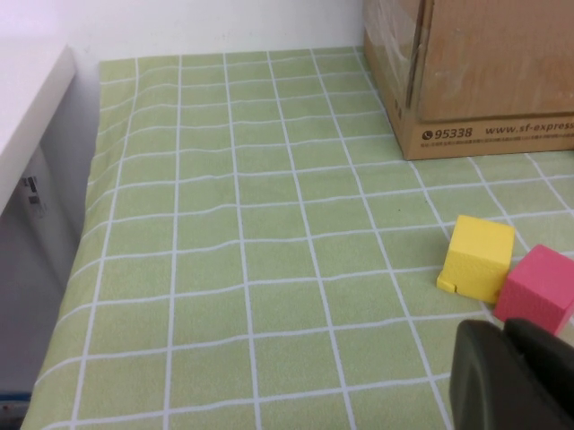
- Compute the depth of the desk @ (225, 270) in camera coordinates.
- approx. 38.1cm
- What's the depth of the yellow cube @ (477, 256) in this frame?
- approx. 33.7cm
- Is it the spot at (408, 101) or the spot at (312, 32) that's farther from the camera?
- the spot at (312, 32)
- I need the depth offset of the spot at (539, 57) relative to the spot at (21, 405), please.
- approx. -71.0cm
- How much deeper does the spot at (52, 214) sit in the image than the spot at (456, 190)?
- approx. 25.8cm
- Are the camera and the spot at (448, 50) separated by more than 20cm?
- yep
